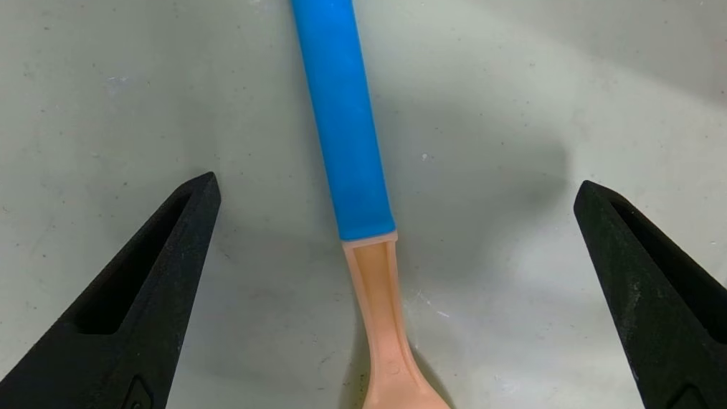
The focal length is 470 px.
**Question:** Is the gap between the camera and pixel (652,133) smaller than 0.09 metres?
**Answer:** no

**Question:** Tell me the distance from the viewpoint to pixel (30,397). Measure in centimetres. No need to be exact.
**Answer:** 6

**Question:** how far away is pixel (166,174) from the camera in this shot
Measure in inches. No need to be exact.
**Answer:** 4

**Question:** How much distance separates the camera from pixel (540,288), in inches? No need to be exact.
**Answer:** 5

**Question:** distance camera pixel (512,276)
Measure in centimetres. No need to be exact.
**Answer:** 12

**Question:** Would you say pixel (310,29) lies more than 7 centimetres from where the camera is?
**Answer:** yes

